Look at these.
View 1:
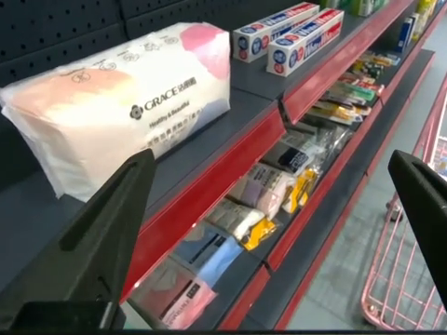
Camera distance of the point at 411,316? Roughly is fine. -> around 1021 mm
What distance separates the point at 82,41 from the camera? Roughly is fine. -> around 514 mm
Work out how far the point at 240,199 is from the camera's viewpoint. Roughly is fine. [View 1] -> around 804 mm
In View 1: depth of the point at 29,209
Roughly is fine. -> around 313 mm
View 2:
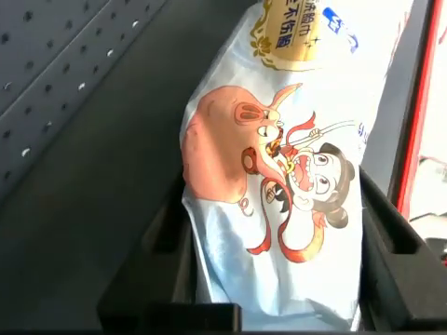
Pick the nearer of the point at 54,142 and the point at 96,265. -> the point at 96,265
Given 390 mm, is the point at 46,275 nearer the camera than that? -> yes
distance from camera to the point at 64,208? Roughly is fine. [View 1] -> around 305 mm
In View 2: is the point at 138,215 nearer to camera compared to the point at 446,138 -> yes
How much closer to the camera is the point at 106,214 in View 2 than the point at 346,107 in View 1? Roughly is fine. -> 814 mm
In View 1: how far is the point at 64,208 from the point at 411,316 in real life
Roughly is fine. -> around 1190 mm
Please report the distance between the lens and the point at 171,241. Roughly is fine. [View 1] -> around 299 mm
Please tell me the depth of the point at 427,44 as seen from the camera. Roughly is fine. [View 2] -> around 287 mm
